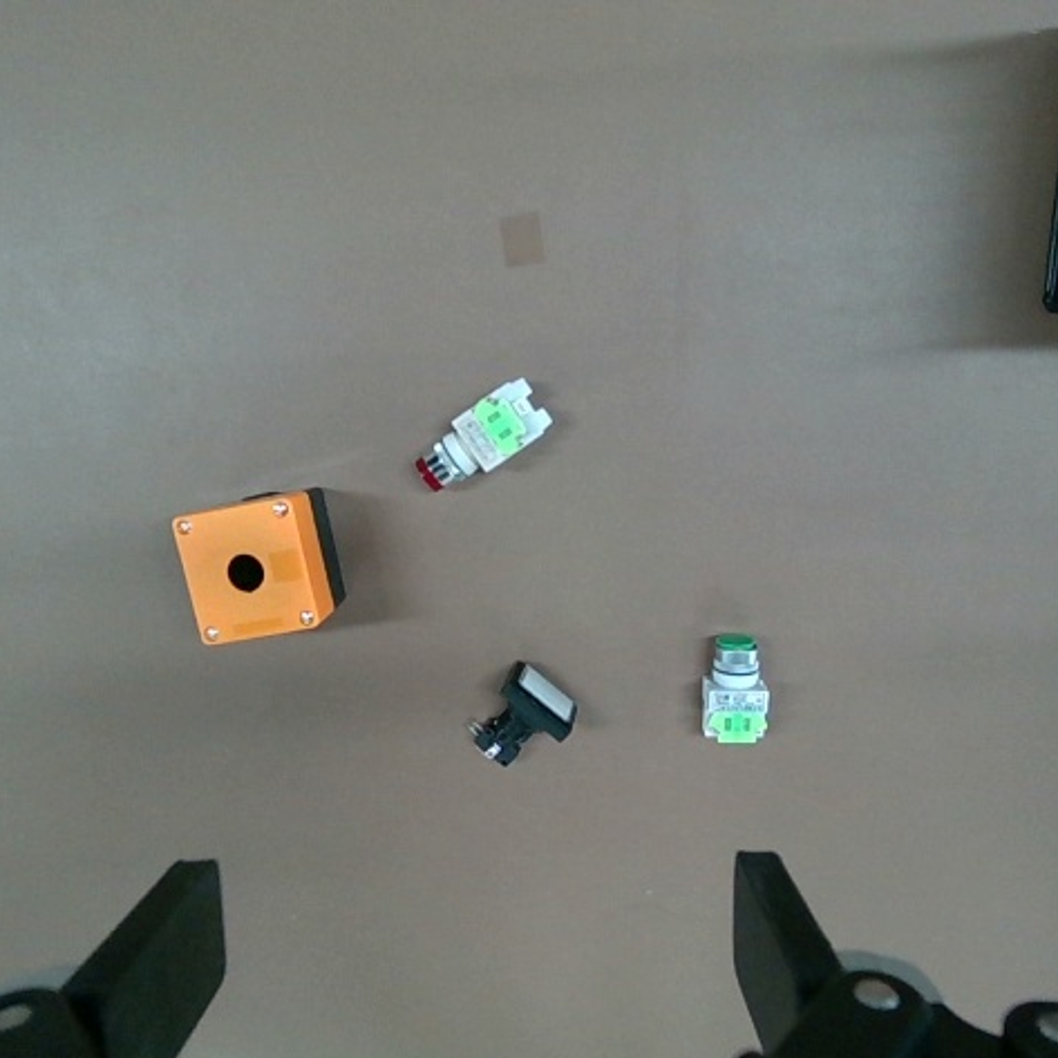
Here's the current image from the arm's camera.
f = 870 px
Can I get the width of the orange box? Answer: 8cm
